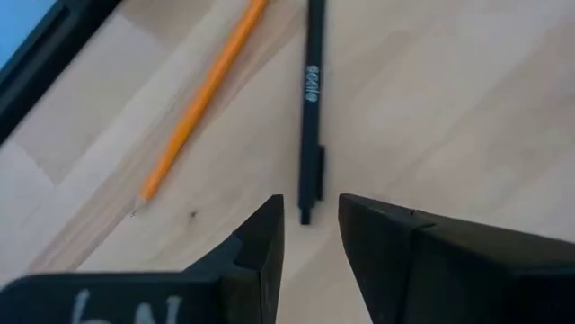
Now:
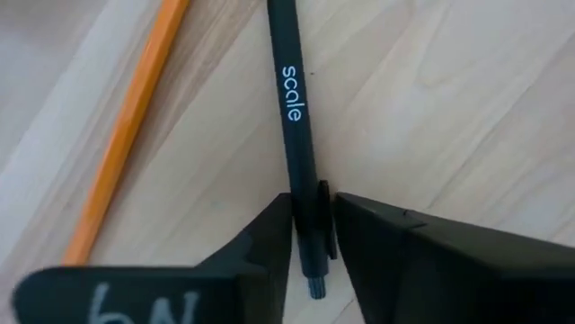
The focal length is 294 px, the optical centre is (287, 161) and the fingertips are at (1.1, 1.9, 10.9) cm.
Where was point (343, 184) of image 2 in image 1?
[339, 153]
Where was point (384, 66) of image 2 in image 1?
[378, 74]
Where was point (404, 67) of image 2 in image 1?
[392, 76]
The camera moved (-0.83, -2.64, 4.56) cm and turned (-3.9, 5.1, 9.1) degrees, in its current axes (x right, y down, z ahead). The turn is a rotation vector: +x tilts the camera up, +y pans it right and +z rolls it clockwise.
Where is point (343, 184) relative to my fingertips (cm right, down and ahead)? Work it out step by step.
Match in image 1: (339, 153)
Lens distortion: small
Corrected for the turn = (339, 153) rotated by (3.9, -5.1, -9.1) degrees = (309, 127)
Parallax in y = 127 − 184 = -57 px
Pixels from centre = 127 − 161 = -34 px
Depth = (focal length × move down − pixels from centre × move ahead) / parallax = (294 × (-2.64) − (-34) × 4.56) / (-57) = (-776.16 − (-155.04)) / (-57) = -621.12 / (-57) = 10.9 cm
Right of the camera = (x − centre x) × depth / focal length = (343 − 287) × 10.9 / 294 = 2.1 cm
Down from the camera = (y − centre y) × depth / focal length = (184 − 161) × 10.9 / 294 = 0.9 cm
Offset = (right, down, depth) − fingertips = (2.1, 0.9, 10.9) − (1.1, 1.9, 10.9) = (1.0, -1.0, 0.0) cm
Between the fingers? yes
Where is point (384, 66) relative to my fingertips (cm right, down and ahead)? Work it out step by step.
Match in image 1: (378, 74)
Lens distortion: small
Corrected for the turn = (378, 74) rotated by (3.9, -5.1, -9.1) degrees = (336, 43)
Parallax in x = 336 − 384 = -48 px
Pixels from centre = 336 − 287 = 49 px
Depth = (focal length × move right − pixels from centre × move ahead) / parallax = (294 × (-0.83) − 49 × 4.56) / (-48) = (-244.02 − 223.44) / (-48) = -467.46 / (-48) = 9.7 cm
Right of the camera = (x − centre x) × depth / focal length = (384 − 287) × 9.7 / 294 = 3.2 cm
Down from the camera = (y − centre y) × depth / focal length = (66 − 161) × 9.7 / 294 = -3.1 cm
Offset = (right, down, depth) − fingertips = (3.2, -3.1, 9.7) − (1.1, 1.9, 10.9) = (2.1, -5.0, -1.2) cm
Between the fingers? no
